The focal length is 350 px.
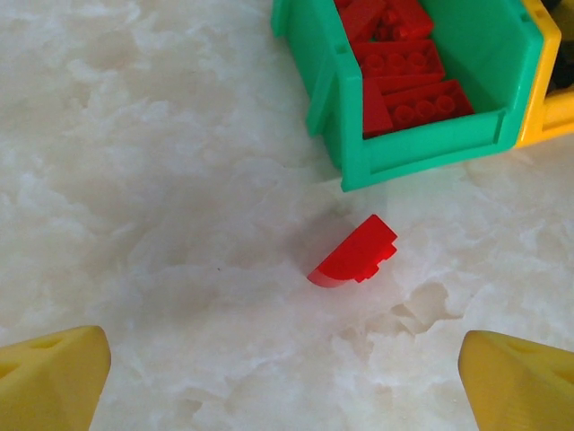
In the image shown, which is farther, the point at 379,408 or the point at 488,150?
the point at 488,150

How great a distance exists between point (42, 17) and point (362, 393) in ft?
1.10

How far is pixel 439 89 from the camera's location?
0.24 metres

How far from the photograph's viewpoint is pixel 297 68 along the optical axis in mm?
266

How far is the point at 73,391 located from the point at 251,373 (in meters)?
0.13

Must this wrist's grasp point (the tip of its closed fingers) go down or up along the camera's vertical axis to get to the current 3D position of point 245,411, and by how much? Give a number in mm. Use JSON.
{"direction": "down", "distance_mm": 70}

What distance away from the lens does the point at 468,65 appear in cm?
23.3

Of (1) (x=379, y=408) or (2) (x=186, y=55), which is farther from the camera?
(2) (x=186, y=55)

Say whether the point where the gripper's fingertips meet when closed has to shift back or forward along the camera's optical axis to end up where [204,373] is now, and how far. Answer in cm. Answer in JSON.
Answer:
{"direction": "forward", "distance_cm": 10.0}

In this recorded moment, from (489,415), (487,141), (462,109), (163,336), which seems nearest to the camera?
(489,415)

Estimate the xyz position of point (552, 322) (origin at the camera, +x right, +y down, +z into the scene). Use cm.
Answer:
(17.6, 6.7, 22.6)

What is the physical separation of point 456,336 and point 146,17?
1.024 ft

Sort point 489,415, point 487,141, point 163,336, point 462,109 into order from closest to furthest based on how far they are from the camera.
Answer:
point 489,415 < point 163,336 < point 487,141 < point 462,109

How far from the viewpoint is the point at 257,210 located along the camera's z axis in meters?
0.23

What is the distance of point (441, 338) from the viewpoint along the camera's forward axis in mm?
215

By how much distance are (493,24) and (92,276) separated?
0.28 m

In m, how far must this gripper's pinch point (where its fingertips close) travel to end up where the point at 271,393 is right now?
0.12

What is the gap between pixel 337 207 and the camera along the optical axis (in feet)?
0.77

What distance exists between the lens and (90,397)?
0.285ft

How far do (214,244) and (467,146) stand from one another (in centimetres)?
16.9

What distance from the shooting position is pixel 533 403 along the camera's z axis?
0.07m

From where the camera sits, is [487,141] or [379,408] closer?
[379,408]

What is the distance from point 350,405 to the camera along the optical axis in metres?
0.20

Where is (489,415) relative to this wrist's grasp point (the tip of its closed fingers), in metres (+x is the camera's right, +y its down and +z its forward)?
(0.048, 0.012, -0.011)

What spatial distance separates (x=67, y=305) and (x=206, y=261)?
0.264 ft

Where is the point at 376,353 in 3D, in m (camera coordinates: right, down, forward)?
(0.056, 0.079, 0.207)

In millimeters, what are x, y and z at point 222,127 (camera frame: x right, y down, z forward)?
(-40, -63, 244)
